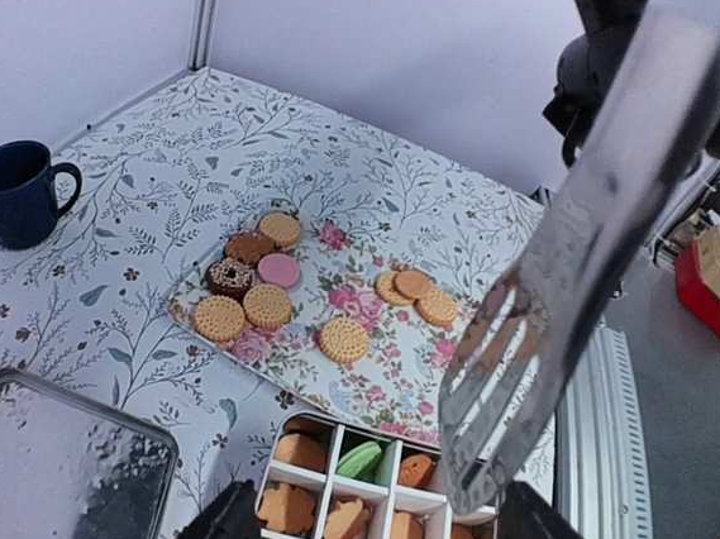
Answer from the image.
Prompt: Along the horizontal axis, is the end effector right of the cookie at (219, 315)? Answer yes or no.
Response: yes

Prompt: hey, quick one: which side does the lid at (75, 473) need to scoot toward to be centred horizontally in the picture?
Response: right

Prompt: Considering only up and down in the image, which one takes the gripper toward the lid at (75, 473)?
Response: down

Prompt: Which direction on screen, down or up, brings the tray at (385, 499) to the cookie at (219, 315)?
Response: up

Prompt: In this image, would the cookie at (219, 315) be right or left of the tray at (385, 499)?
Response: left

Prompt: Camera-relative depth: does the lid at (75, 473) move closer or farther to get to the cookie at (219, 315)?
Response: farther

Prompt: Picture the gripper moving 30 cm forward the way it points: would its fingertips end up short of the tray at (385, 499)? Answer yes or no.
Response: no

